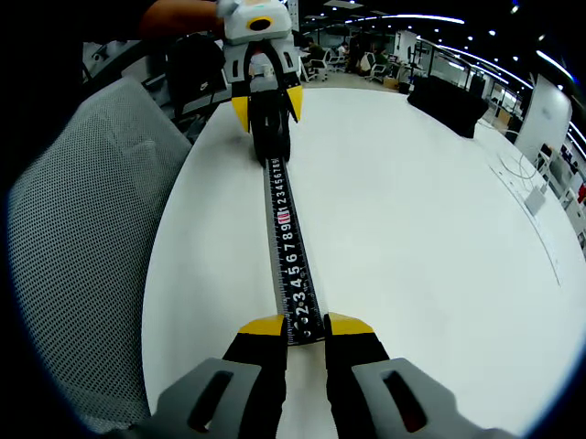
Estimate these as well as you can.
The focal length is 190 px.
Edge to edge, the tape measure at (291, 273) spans 2.5 centimeters.
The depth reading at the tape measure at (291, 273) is 13.8 centimeters.
